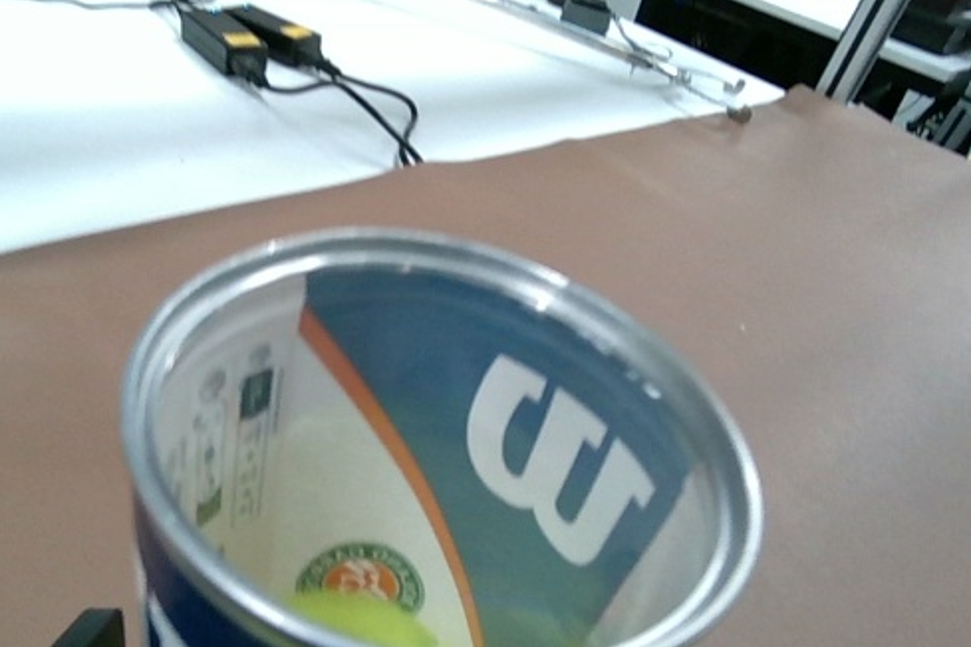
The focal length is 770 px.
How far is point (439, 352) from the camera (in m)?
0.155
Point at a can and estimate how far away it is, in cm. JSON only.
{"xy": [433, 542], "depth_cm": 17.0}
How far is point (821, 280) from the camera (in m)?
0.589
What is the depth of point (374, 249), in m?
0.148
